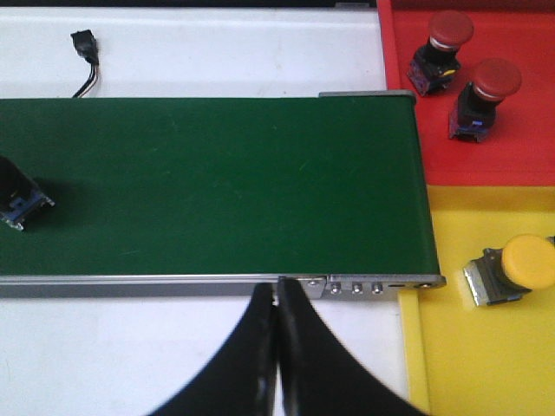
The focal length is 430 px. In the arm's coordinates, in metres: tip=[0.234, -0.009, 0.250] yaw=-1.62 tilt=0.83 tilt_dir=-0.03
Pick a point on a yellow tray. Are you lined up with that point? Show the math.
Yellow tray: pixel (482, 360)
Spot straight below the gripper: (294, 379)
Gap right in the picture ≈ 0.144 m
Gap up in the picture ≈ 0.011 m
Picture right, in the arm's axes = (cos(yaw), sin(yaw)) = (cos(-1.62), sin(-1.62)) = (-0.049, -0.999)
Picture up, in the arm's axes = (-sin(yaw), cos(yaw)) = (0.999, -0.049)
Move = gap right · picture right + gap up · picture up = 0.144 · (-0.049, -0.999) + 0.011 · (0.999, -0.049) = (0.004, -0.144) m
Goal = tip + move = (0.234, -0.009) + (0.004, -0.144) = (0.238, -0.153) m
Distance to move = √(0.004² + (-0.144)²) = 0.144 m
Lined up (within 0.02 m)? 0.144 ≥ 0.02, so no
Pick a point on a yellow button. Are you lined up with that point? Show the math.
Yellow button: pixel (529, 255)
Spot straight below the gripper: (294, 379)
Gap right in the picture ≈ 0.159 m
Gap up in the picture ≈ 0.068 m
Picture right, in the arm's axes = (cos(yaw), sin(yaw)) = (cos(-1.62), sin(-1.62)) = (-0.049, -0.999)
Picture up, in the arm's axes = (-sin(yaw), cos(yaw)) = (0.999, -0.049)
Move = gap right · picture right + gap up · picture up = 0.159 · (-0.049, -0.999) + 0.068 · (0.999, -0.049) = (0.060, -0.162) m
Goal = tip + move = (0.234, -0.009) + (0.060, -0.162) = (0.294, -0.171) m
Distance to move = √(0.060² + (-0.162)²) = 0.173 m
Lined up (within 0.02 m)? 0.173 ≥ 0.02, so no
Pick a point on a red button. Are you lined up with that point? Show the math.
Red button: pixel (452, 28)
Spot straight below the gripper: (294, 379)
Gap right in the picture ≈ 0.146 m
Gap up in the picture ≈ 0.270 m
Picture right, in the arm's axes = (cos(yaw), sin(yaw)) = (cos(-1.62), sin(-1.62)) = (-0.049, -0.999)
Picture up, in the arm's axes = (-sin(yaw), cos(yaw)) = (0.999, -0.049)
Move = gap right · picture right + gap up · picture up = 0.146 · (-0.049, -0.999) + 0.270 · (0.999, -0.049) = (0.263, -0.159) m
Goal = tip + move = (0.234, -0.009) + (0.263, -0.159) = (0.497, -0.168) m
Distance to move = √(0.263² + (-0.159)²) = 0.307 m
Lined up (within 0.02 m)? 0.307 ≥ 0.02, so no
